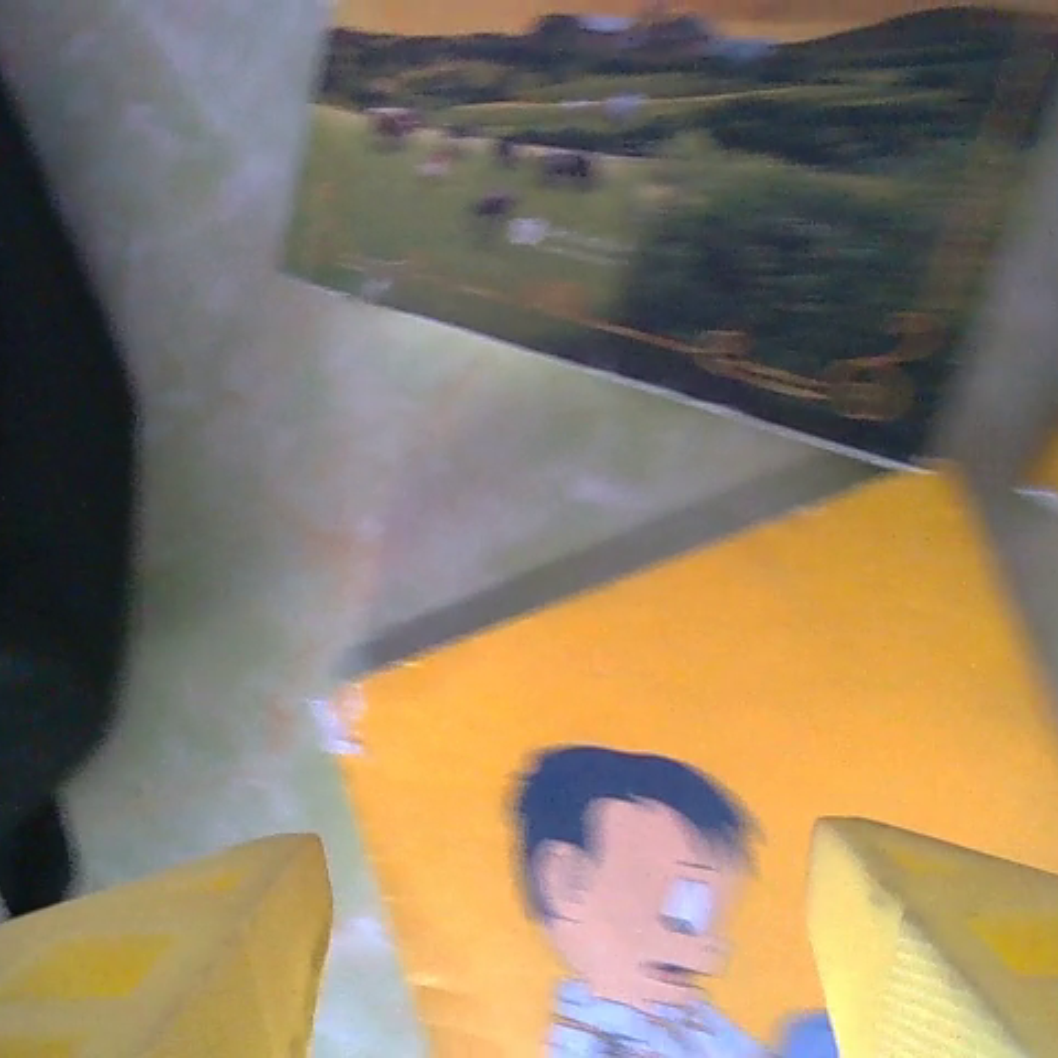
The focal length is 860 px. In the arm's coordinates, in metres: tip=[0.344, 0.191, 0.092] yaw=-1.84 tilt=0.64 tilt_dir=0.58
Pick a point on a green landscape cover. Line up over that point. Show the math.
Green landscape cover: at (655, 243)
Going straight down, the gripper lands at: (748, 727)
Gap right in the picture: about -0.013 m
Gap up in the picture: about 0.084 m
Picture right, in the arm's axes = (cos(yaw), sin(yaw)) = (cos(-1.84), sin(-1.84)) = (-0.266, -0.964)
Picture up, in the arm's axes = (-sin(yaw), cos(yaw)) = (0.964, -0.266)
Move = gap right * picture right + gap up * picture up = -0.013 * (-0.266, -0.964) + 0.084 * (0.964, -0.266) = (0.084, -0.010) m
Target = tip + move = (0.344, 0.191) + (0.084, -0.010) = (0.428, 0.181) m
Distance to move = sqrt(0.084^2 + (-0.010)^2) = 0.085 m
Lined up before moving (within 0.02 m)? 0.085 >= 0.02, so no
